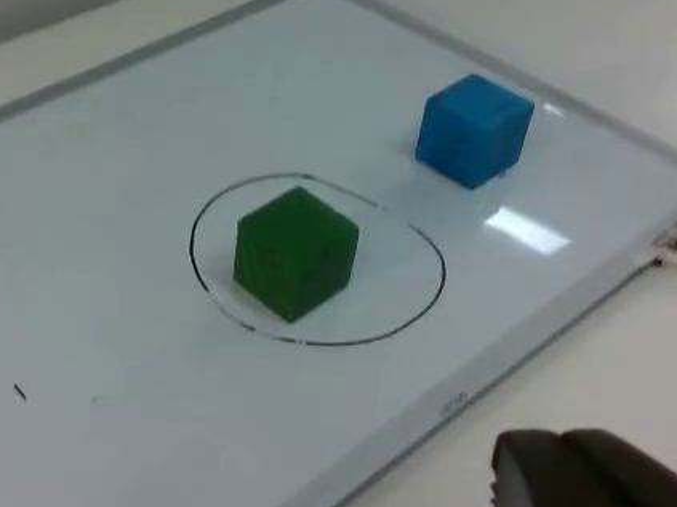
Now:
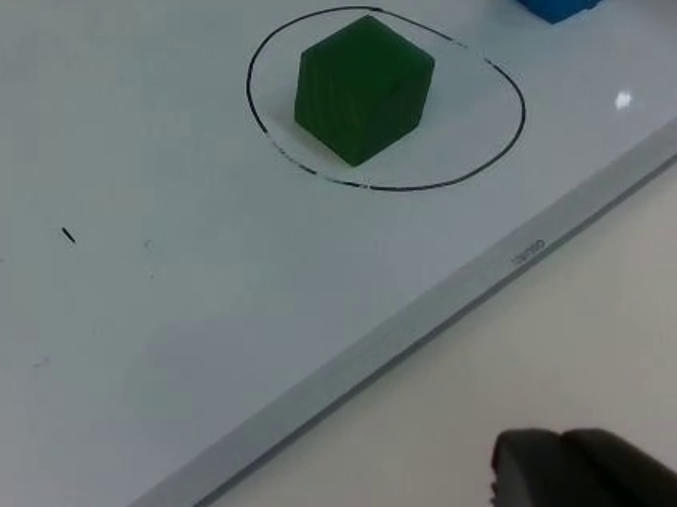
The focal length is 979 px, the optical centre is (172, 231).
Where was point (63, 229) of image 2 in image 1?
[14, 385]
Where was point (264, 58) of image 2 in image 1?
[205, 224]
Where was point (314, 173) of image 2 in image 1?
[253, 330]
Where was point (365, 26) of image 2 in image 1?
[296, 196]
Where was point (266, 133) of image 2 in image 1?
[208, 292]
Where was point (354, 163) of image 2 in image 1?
[290, 320]
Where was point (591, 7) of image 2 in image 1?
[502, 173]
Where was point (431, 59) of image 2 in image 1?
[355, 228]
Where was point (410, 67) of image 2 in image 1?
[337, 235]
